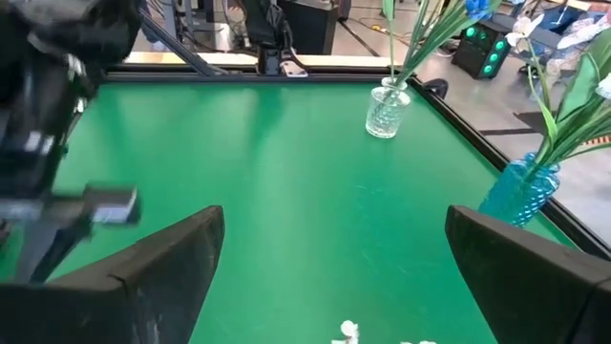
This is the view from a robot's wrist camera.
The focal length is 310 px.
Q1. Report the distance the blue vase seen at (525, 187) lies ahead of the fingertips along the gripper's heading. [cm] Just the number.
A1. 22.6

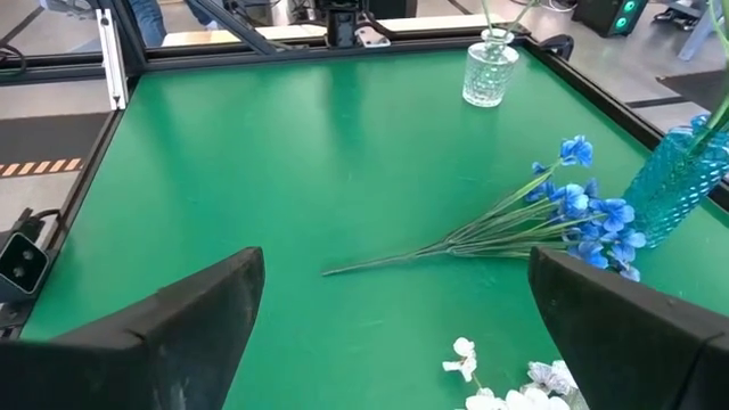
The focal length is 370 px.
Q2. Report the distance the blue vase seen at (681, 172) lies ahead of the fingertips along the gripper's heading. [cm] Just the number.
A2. 21.6

